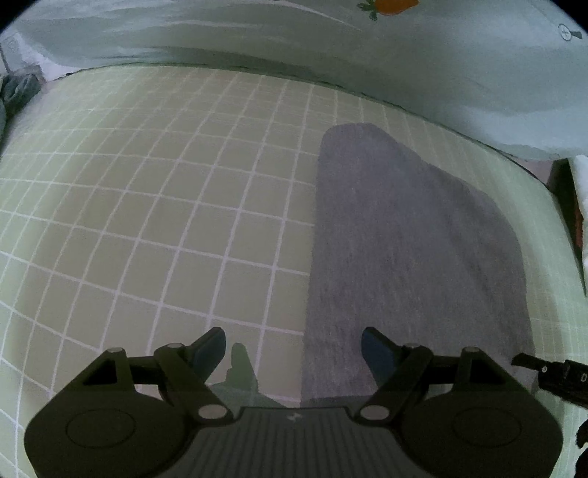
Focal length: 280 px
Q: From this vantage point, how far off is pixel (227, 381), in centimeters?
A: 16.1 cm
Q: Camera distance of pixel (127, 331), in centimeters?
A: 16.4 cm
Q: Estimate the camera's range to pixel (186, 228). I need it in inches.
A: 8.2 in
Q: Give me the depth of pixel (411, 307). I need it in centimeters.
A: 19.2 cm
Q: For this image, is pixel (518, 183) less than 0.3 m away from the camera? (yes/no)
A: No
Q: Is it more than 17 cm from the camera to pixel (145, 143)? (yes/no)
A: Yes
